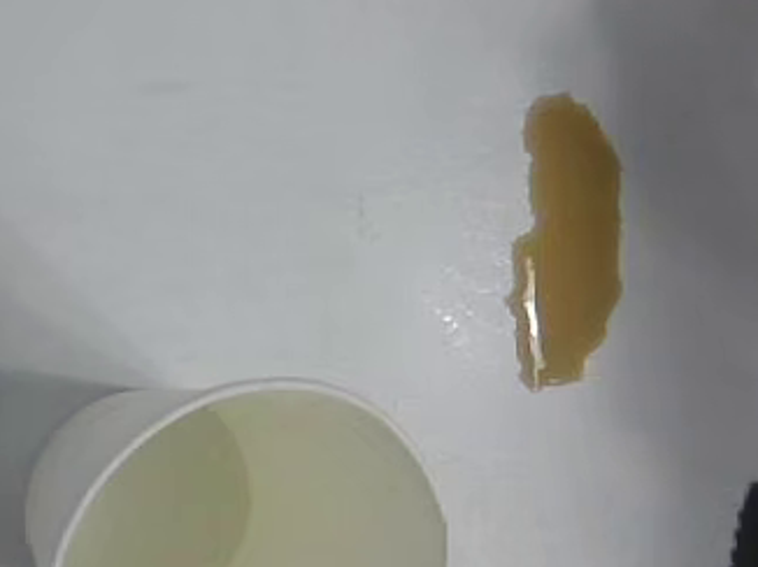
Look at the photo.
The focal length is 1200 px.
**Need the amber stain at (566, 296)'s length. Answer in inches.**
2.8

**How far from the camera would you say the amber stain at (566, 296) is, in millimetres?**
310

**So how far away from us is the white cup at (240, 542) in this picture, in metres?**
0.273

